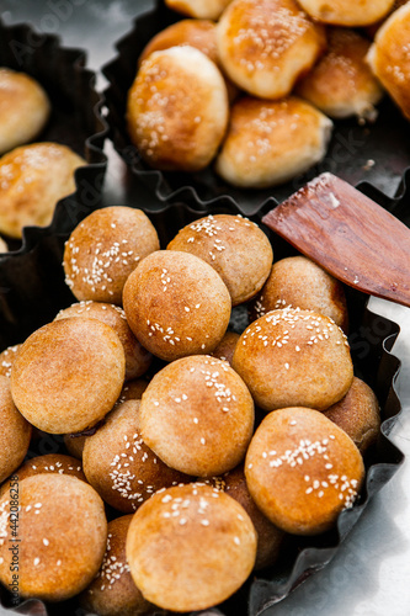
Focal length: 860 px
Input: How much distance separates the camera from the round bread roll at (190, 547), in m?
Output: 0.415 meters
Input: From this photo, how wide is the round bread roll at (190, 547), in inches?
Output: 2.5 inches
